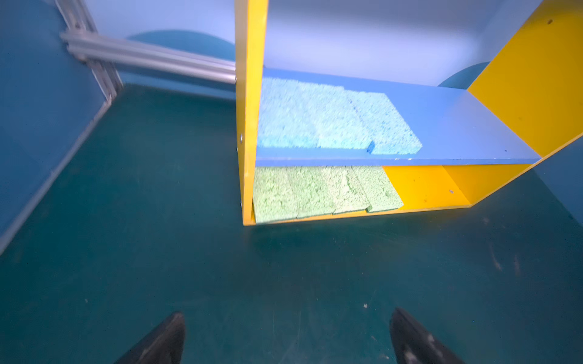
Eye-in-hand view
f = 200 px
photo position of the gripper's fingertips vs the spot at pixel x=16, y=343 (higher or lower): higher
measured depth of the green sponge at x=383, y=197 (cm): 37.3
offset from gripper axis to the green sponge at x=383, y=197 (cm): 17.9 right / 8.3 down
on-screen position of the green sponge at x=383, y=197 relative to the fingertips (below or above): above
